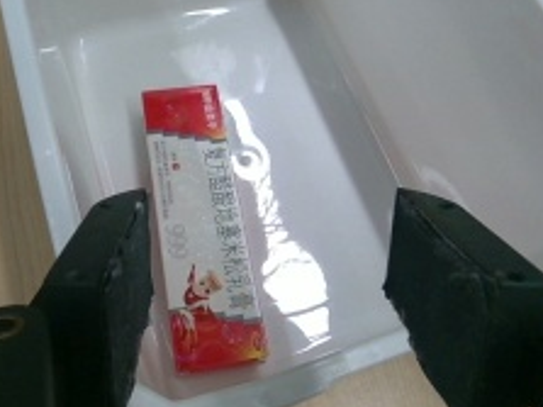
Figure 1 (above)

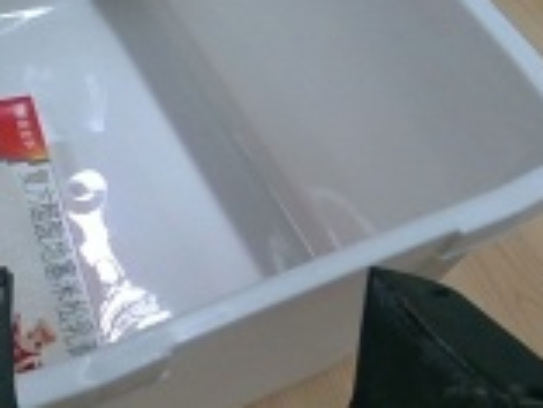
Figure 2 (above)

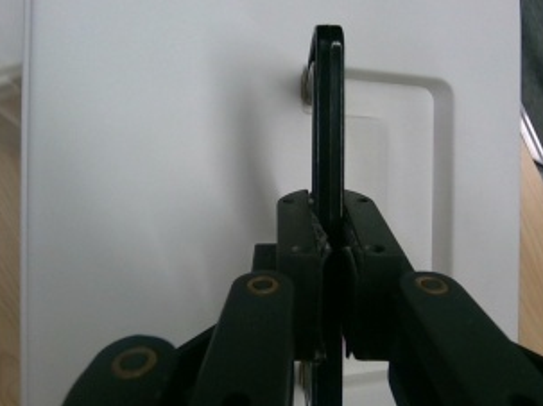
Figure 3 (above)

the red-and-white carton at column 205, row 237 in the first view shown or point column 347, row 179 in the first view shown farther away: Point column 347, row 179 in the first view shown.
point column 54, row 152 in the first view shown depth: 138 millimetres.
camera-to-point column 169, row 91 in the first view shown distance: 270 millimetres.
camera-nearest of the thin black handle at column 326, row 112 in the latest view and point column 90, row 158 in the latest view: The thin black handle at column 326, row 112 in the latest view.
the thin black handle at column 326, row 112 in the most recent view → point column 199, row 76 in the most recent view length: 87 millimetres.
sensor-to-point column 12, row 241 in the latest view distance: 286 millimetres.
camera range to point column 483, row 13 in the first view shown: 215 millimetres.
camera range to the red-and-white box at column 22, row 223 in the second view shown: 263 millimetres.
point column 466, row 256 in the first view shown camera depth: 79 millimetres.
